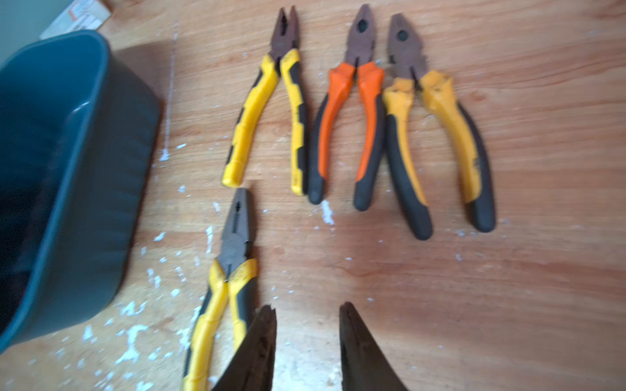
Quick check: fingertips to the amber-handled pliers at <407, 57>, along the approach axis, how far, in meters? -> ~0.132 m
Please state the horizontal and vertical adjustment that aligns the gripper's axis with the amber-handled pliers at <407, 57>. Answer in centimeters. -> 7.6 cm right; 9.8 cm up
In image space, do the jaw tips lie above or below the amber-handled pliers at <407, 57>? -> below
